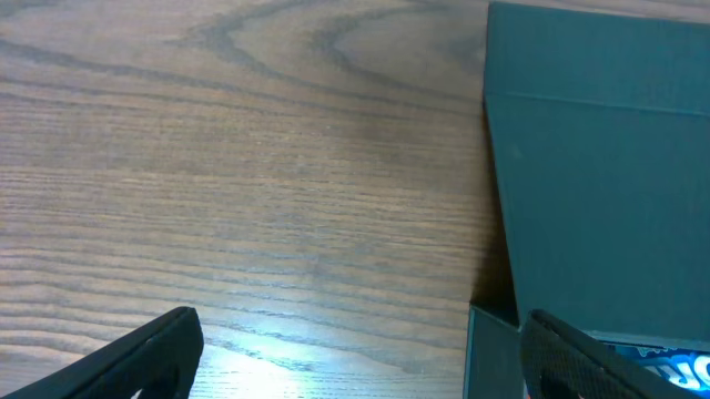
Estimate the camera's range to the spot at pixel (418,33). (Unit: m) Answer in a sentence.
The depth of the spot at pixel (418,33) is 0.287 metres.
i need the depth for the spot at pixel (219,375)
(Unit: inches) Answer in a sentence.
The range from the camera to the spot at pixel (219,375) is 10.2 inches.
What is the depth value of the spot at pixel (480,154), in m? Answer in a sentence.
The camera sees the spot at pixel (480,154) at a depth of 0.279 metres.
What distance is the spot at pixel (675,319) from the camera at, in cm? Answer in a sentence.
Relative to the camera, the spot at pixel (675,319) sits at a depth of 19.4 centimetres.
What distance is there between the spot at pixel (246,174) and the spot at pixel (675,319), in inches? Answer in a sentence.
The vector from the spot at pixel (246,174) to the spot at pixel (675,319) has a length of 11.1 inches.
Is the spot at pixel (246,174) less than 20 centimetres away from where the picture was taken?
no
